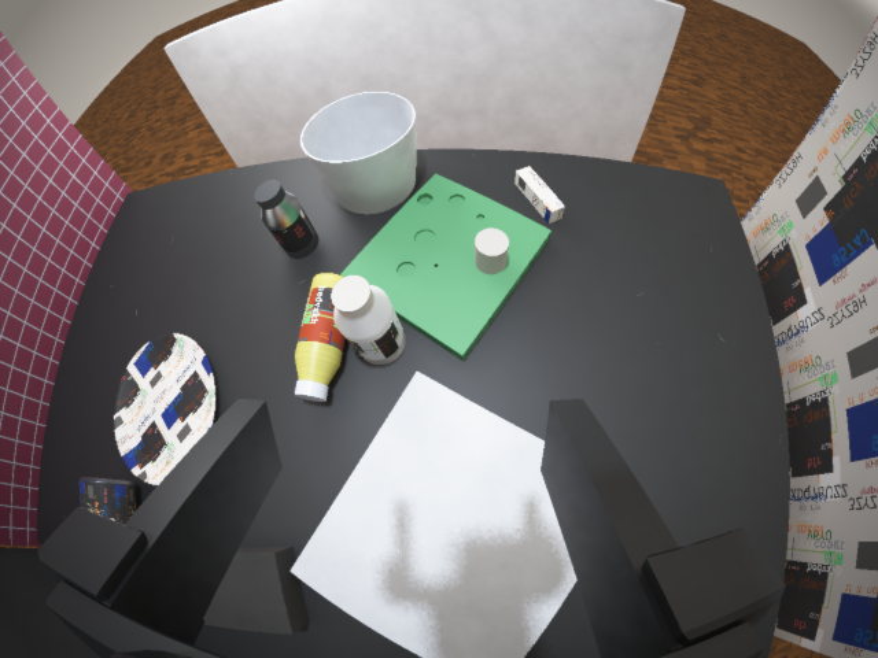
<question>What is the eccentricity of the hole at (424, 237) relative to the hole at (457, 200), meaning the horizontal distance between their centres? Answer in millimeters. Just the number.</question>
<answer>62</answer>
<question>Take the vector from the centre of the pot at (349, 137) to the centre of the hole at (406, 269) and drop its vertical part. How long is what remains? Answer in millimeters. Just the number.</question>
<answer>151</answer>
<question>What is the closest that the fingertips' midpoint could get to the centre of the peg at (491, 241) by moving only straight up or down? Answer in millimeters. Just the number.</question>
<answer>198</answer>
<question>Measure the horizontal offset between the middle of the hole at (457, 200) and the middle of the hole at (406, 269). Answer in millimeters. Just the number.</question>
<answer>104</answer>
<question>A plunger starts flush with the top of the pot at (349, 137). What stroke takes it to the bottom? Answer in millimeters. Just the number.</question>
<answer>95</answer>
